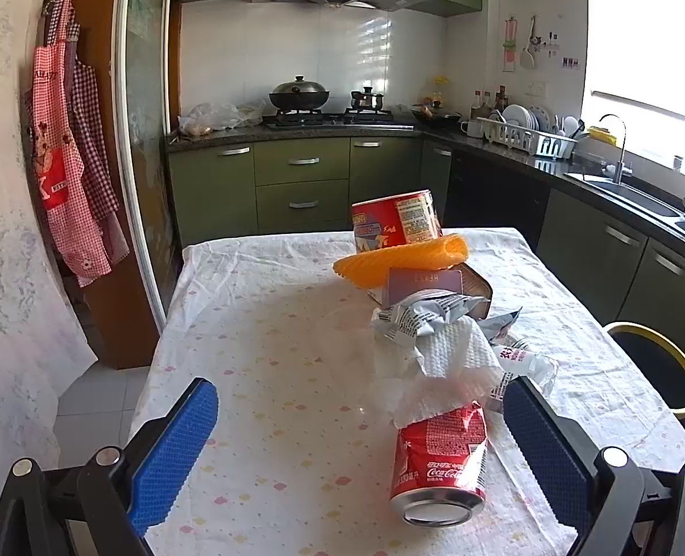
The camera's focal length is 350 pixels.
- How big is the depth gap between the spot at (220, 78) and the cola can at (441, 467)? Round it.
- about 1.50 m
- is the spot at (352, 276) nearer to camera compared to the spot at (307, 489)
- nope
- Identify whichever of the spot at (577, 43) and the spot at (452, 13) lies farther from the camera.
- the spot at (452, 13)
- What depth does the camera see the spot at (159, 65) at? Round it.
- about 1.26 m
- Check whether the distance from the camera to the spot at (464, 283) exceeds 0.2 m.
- yep
